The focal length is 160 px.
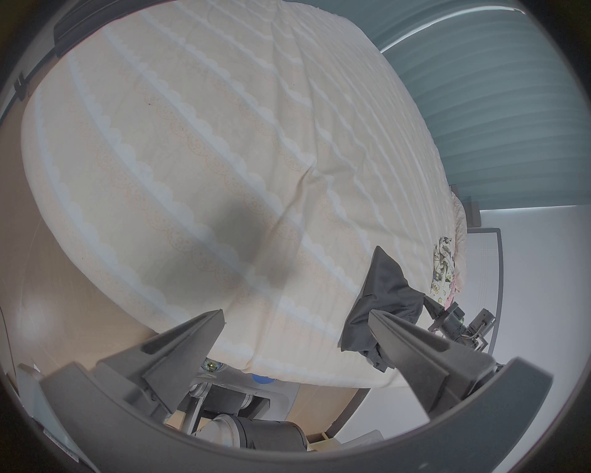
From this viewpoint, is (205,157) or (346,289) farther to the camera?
(346,289)

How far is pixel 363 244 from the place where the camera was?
0.261 m

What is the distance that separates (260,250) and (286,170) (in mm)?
101

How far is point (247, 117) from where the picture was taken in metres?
0.161

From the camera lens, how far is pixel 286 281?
0.182 m

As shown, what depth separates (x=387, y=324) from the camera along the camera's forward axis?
0.070 metres

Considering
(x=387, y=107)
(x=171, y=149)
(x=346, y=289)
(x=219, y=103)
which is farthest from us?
(x=387, y=107)

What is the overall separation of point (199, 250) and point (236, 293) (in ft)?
0.188

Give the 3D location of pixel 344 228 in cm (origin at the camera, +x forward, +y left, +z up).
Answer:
(23.6, -7.6, 1.2)

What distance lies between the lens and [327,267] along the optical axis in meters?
0.218

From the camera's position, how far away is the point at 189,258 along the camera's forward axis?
132mm

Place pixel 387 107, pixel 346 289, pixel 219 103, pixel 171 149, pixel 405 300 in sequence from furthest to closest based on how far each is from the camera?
pixel 387 107 → pixel 405 300 → pixel 346 289 → pixel 219 103 → pixel 171 149

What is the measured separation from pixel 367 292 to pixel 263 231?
0.673 ft

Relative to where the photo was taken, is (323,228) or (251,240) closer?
(251,240)

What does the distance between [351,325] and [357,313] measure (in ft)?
0.071

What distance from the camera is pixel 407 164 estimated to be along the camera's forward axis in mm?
411

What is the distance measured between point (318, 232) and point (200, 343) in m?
0.175

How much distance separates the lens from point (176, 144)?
0.123m

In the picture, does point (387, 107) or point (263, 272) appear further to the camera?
point (387, 107)

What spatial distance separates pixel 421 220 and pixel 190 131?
62.0cm

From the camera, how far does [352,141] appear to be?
26.1 cm

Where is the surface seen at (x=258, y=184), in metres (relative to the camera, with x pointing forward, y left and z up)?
(0.169, 0.041, 0.058)

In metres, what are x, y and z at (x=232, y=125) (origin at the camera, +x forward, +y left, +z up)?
(0.153, 0.071, 0.126)
